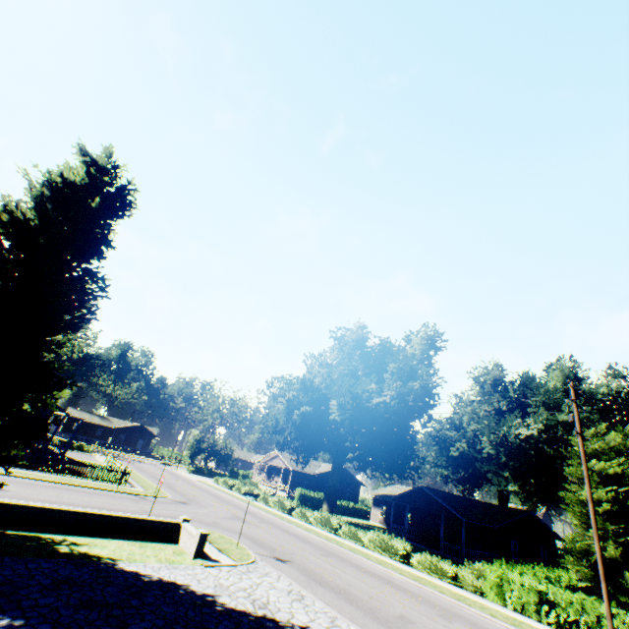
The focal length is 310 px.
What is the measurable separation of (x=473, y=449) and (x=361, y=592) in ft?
131

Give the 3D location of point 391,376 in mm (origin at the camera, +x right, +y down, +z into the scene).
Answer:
(9146, 7398, 37281)

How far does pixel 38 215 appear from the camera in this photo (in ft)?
41.9

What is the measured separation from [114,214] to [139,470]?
39003 mm

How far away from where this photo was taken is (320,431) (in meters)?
33.1

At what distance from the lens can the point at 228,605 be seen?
9.86 meters

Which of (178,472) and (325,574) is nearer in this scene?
(325,574)

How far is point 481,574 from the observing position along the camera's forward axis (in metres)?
19.1

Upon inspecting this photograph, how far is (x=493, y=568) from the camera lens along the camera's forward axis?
18.6 m

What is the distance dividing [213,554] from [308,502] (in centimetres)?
3615

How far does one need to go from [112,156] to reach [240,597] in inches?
781

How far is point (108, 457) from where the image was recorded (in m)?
38.1

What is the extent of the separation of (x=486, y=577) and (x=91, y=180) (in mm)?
29485

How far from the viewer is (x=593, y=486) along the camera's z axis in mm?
24328

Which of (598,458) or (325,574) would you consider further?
(598,458)

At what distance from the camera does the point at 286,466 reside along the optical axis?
4978 centimetres

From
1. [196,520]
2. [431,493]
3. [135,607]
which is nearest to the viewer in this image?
[135,607]

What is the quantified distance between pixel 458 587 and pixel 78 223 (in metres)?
28.1

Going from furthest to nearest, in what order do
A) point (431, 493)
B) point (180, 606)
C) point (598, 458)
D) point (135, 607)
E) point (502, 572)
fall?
point (431, 493) → point (598, 458) → point (502, 572) → point (180, 606) → point (135, 607)

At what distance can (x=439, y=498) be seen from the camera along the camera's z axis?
33.0 meters

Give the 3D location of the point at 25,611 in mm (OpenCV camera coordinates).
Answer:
(-6636, 6817, 7211)

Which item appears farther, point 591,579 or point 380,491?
point 380,491

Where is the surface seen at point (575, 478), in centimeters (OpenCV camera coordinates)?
(2108, 1322, 2541)
